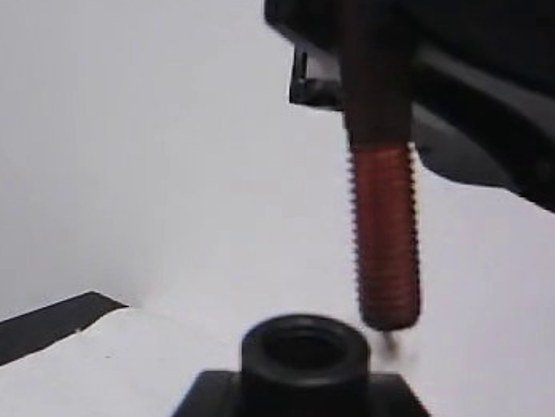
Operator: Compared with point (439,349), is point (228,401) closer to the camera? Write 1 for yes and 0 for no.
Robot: 1
